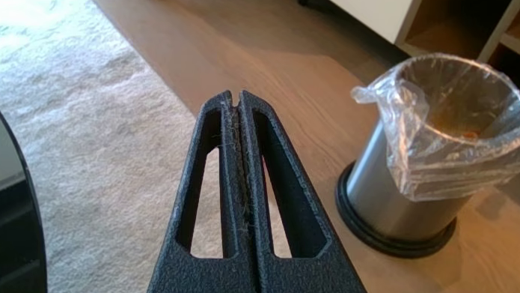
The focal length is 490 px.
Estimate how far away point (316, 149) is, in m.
1.07
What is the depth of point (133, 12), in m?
1.39
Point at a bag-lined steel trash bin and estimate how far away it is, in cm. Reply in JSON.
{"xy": [444, 148], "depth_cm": 66.9}
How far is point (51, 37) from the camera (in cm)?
129.2
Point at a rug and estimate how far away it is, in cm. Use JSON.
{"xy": [101, 122], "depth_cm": 109.7}
